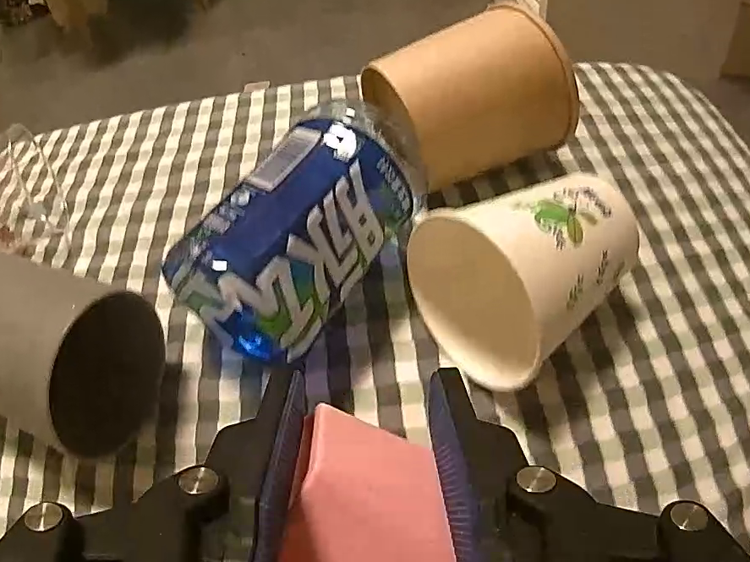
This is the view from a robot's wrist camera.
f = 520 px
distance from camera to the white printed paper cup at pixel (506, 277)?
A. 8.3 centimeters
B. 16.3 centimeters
B.
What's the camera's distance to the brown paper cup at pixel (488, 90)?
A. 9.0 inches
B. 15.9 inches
A.
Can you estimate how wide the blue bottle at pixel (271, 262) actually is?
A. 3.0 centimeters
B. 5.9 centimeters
B.
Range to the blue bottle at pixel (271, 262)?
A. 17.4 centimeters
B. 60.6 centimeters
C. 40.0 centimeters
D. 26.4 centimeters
A.
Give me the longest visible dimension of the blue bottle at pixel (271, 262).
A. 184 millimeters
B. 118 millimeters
B.
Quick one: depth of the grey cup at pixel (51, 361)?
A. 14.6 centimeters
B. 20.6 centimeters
A.
